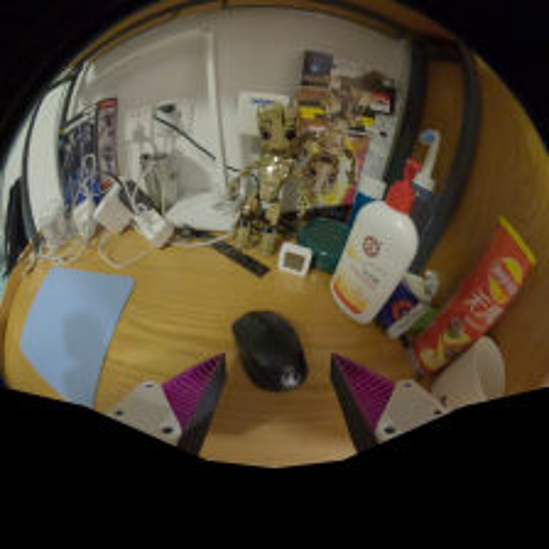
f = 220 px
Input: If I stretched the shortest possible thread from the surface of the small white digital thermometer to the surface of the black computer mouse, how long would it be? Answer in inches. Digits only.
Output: 3.9
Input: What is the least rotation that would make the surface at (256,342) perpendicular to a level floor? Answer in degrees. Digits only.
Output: 74
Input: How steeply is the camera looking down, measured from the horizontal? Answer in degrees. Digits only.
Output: 43
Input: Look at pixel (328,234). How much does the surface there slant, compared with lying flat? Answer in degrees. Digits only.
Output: 2
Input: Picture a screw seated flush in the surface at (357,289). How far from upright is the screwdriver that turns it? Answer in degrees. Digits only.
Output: 89
